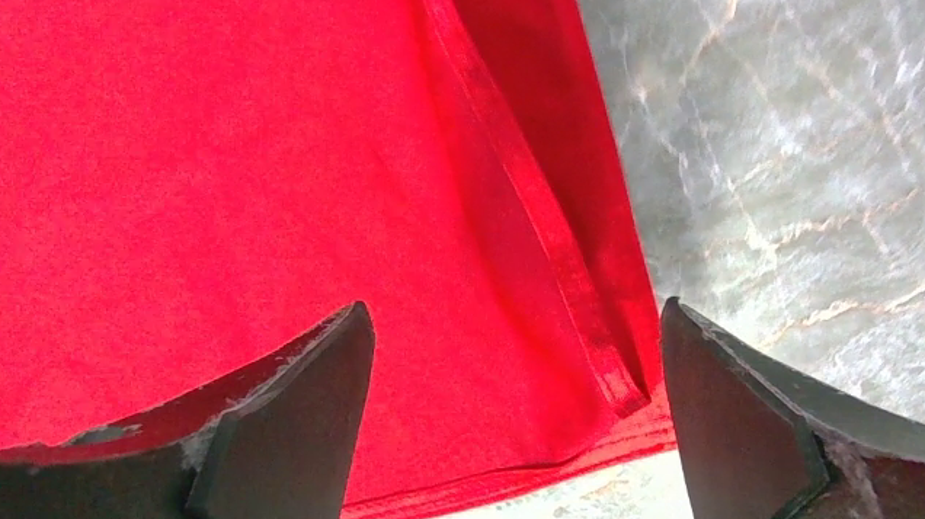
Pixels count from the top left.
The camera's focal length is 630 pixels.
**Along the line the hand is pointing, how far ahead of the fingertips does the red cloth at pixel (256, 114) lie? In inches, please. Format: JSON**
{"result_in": 2.5}

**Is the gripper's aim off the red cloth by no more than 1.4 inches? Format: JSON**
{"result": false}

